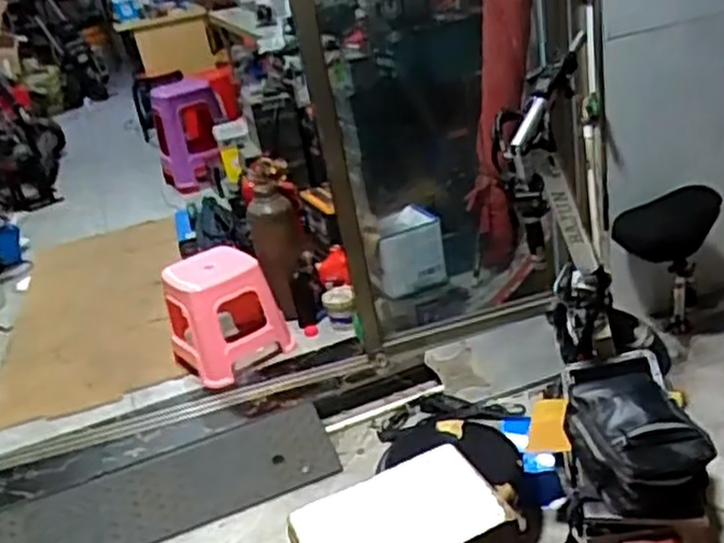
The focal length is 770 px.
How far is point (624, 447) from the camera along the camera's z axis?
1.19m

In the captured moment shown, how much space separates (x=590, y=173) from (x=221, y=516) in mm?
1370

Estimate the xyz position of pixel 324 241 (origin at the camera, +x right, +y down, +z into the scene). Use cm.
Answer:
(-12.7, -10.0, 273.7)

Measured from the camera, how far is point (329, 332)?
8.232 feet

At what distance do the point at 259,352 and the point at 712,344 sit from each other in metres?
1.37

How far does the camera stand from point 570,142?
218.9cm

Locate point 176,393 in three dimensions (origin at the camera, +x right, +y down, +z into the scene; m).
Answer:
(-0.549, 0.366, 2.316)

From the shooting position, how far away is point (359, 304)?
246.4cm

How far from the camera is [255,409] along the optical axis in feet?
7.21

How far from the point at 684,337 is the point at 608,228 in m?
0.42

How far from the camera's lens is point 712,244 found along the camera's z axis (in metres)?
2.31

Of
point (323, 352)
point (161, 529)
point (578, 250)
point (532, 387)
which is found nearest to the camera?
point (578, 250)

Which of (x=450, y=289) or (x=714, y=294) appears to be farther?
(x=450, y=289)

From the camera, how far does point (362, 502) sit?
1.27 metres

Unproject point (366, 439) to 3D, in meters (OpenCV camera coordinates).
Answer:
(0.014, 0.462, 2.097)

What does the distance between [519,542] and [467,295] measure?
1.15 meters

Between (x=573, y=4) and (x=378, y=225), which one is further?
(x=378, y=225)

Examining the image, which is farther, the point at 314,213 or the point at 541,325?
the point at 314,213

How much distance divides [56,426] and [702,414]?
1840 mm

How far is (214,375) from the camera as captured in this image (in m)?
2.33

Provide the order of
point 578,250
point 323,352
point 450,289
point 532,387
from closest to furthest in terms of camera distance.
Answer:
point 578,250, point 532,387, point 323,352, point 450,289

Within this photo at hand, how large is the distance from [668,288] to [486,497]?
4.224 feet

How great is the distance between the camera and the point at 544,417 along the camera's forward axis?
5.636 feet
